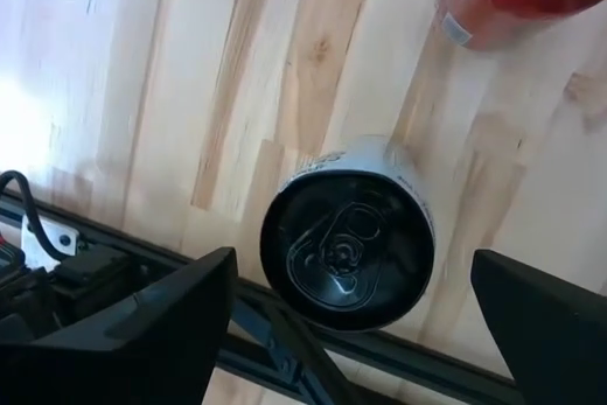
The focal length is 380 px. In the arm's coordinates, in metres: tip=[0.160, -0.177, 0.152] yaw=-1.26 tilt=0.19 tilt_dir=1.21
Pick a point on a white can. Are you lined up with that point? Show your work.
White can: pixel (348, 252)
Where the gripper would land: (357, 253)
Gap right in the picture ≈ -0.003 m
Gap up in the picture ≈ 0.001 m
Picture right, in the arm's axes = (cos(yaw), sin(yaw)) = (cos(-1.26), sin(-1.26)) = (0.306, -0.952)
Picture up, in the arm's axes = (-sin(yaw), cos(yaw)) = (0.952, 0.306)
Move = gap right × picture right + gap up × picture up = -0.003 × (0.306, -0.952) + 0.001 × (0.952, 0.306) = (0.000, 0.003) m
Target = tip + move = (0.160, -0.177) + (0.000, 0.003) = (0.160, -0.174) m
Length of the move = √(0.000² + 0.003²) = 0.003 m
Lined up (within 0.02 m)? 0.003 < 0.02, so yes
